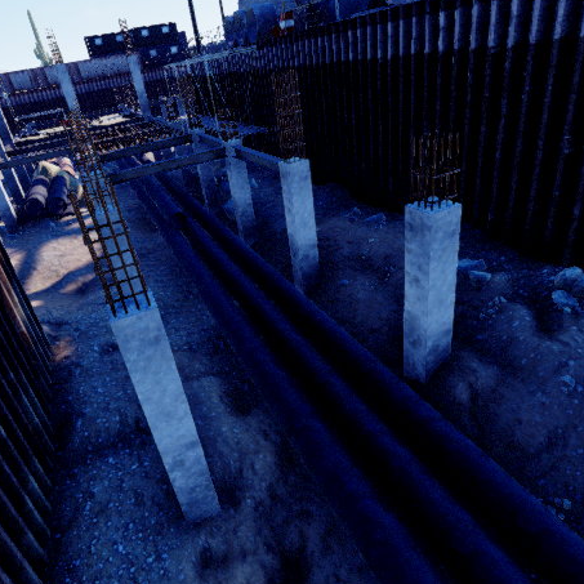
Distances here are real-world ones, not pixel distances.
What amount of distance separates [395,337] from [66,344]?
904 cm

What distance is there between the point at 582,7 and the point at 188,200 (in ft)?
49.1

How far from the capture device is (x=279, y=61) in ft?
60.2

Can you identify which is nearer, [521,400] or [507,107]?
[521,400]

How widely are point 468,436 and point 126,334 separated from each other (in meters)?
6.03

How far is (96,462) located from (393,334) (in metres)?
7.08

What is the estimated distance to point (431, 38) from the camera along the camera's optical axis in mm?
10872

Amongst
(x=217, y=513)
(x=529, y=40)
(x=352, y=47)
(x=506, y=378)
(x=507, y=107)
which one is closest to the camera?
(x=217, y=513)

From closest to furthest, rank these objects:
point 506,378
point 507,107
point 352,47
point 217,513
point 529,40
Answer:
point 217,513
point 506,378
point 529,40
point 507,107
point 352,47

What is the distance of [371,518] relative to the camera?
5571mm

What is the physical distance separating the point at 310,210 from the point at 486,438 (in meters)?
6.77

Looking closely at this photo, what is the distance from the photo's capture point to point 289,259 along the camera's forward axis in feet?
48.0

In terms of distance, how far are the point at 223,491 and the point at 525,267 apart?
836cm

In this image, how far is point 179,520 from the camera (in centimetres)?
721

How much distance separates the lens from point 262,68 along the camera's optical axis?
20.0 m

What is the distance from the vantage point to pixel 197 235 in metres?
14.7

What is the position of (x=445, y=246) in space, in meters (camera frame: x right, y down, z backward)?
(2.51, -0.78, -7.09)

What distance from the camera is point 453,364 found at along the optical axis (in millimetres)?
8383

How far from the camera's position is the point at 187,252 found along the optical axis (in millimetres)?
13527

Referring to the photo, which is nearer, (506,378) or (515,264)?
(506,378)

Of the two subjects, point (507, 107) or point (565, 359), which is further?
point (507, 107)

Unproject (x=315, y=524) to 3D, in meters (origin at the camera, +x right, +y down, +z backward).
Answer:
(0.37, 4.08, -7.63)

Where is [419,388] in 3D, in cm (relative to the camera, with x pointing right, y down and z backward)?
(246, 186, -849)
